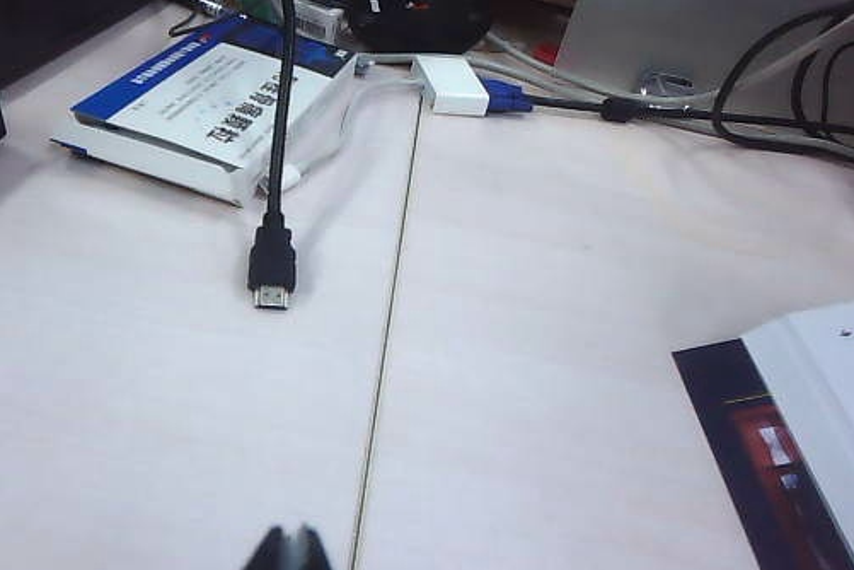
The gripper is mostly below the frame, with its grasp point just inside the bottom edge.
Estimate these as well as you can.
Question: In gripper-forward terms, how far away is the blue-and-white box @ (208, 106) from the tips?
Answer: That'd be 13.6 inches.

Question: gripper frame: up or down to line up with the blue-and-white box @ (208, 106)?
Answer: Move down.

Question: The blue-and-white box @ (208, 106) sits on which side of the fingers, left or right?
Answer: Left, as far as I can tell.

